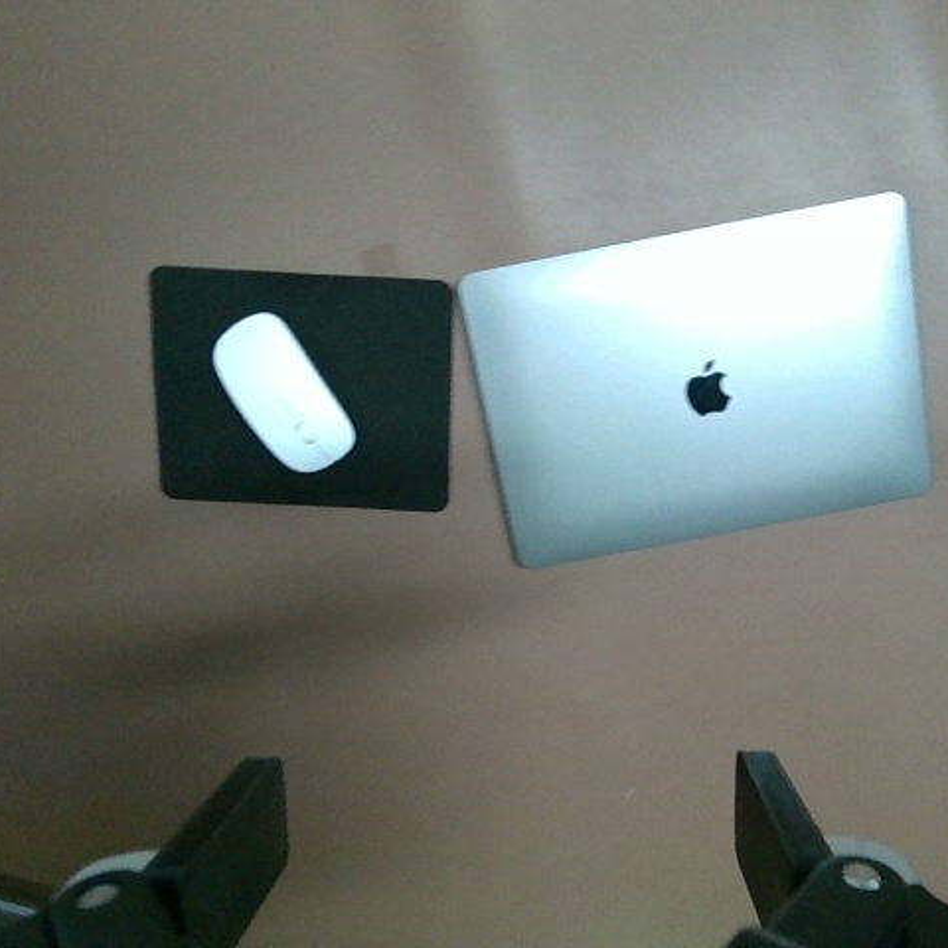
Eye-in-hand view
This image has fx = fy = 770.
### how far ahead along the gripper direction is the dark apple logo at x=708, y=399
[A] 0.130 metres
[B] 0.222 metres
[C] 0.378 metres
[C]

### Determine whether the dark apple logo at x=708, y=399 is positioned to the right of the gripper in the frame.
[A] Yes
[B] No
[A]

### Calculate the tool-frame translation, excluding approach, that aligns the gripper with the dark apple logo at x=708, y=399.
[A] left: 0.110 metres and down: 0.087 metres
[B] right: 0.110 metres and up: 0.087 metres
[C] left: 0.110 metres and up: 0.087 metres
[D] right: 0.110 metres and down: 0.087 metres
[B]

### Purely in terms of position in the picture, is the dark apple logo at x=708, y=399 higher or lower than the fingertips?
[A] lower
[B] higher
[B]

